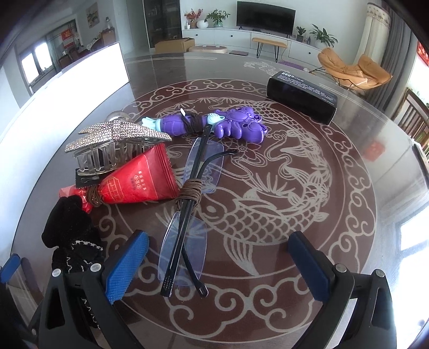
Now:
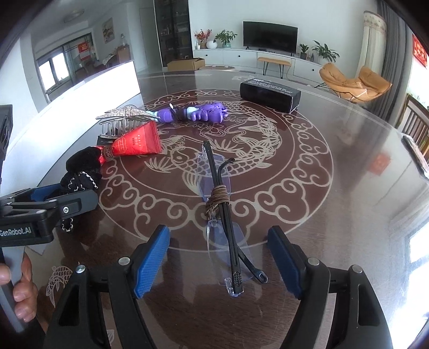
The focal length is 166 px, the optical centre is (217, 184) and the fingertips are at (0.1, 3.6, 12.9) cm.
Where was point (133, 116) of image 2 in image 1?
[125, 138]
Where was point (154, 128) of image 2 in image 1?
[162, 156]
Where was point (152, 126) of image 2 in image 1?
[159, 154]
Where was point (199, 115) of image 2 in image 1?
[228, 130]
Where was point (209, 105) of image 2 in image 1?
[238, 113]
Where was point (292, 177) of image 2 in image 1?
[347, 229]
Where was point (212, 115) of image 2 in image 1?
[249, 132]
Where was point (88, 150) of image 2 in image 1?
[67, 205]
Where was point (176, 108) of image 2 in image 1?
[190, 115]
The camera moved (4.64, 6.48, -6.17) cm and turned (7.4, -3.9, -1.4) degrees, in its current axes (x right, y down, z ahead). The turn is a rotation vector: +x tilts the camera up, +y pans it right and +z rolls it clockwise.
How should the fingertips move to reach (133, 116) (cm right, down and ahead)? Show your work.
Same point in image 1: (125, 138)
Lens distortion: too large to triangulate
Estimated depth ~ 17.6 cm
Right of the camera ~ -10.6 cm
Down from the camera ~ -8.6 cm
Offset = (right, down, depth) - fingertips = (-10.6, -8.6, 17.6) - (0.1, 3.6, 12.9) = (-10.7, -12.2, 4.7) cm
Between the fingers? no
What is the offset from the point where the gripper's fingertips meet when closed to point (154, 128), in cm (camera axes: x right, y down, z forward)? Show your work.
Same point in image 1: (162, 156)
Lens distortion: too large to triangulate
Estimated depth ~ 18.8 cm
Right of the camera ~ -7.9 cm
Down from the camera ~ -7.1 cm
Offset = (right, down, depth) - fingertips = (-7.9, -7.1, 18.8) - (0.1, 3.6, 12.9) = (-8.0, -10.7, 5.9) cm
Between the fingers? no
